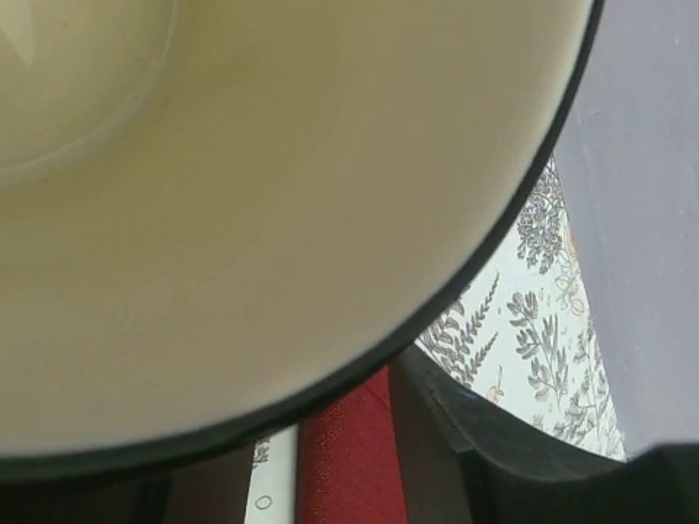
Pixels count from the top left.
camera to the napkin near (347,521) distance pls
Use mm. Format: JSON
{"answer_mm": 196}
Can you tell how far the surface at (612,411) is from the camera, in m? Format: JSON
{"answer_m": 0.403}
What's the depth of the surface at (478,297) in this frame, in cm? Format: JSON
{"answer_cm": 23.4}
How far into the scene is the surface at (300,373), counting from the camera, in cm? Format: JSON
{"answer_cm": 5.6}
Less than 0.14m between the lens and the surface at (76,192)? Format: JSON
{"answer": true}
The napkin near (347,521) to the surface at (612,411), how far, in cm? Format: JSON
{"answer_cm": 27.8}
